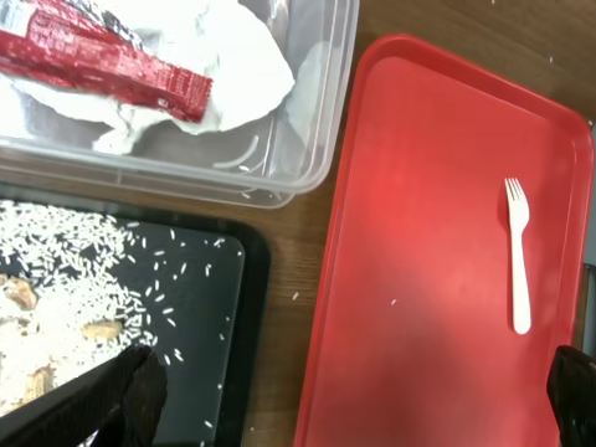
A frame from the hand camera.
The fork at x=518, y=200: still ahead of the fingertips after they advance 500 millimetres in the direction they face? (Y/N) N
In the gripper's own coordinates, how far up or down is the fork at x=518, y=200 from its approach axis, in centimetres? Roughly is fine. down by 8
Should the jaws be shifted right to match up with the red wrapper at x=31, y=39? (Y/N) N
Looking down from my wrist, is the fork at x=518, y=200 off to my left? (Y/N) N
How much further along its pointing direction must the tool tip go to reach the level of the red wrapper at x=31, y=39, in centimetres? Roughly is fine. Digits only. 15
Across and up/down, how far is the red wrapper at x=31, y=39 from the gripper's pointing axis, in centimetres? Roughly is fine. left by 17 / up by 7
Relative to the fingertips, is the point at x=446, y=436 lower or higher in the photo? lower
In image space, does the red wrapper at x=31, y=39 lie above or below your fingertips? above
